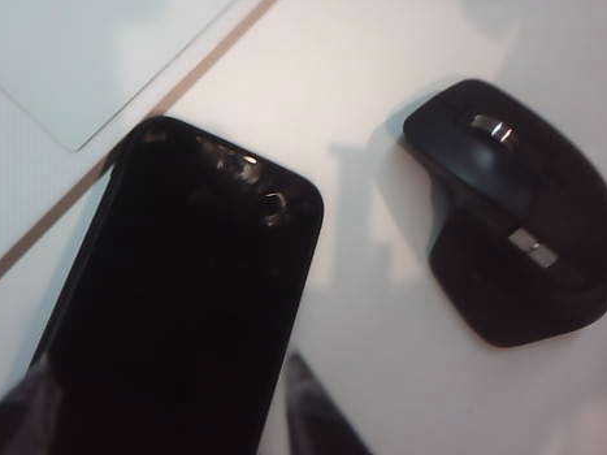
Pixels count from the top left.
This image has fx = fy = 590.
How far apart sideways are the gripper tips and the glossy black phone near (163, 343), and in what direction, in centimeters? To line the gripper up with the glossy black phone near (163, 343), it needs to move 1.4 centimeters to the left.
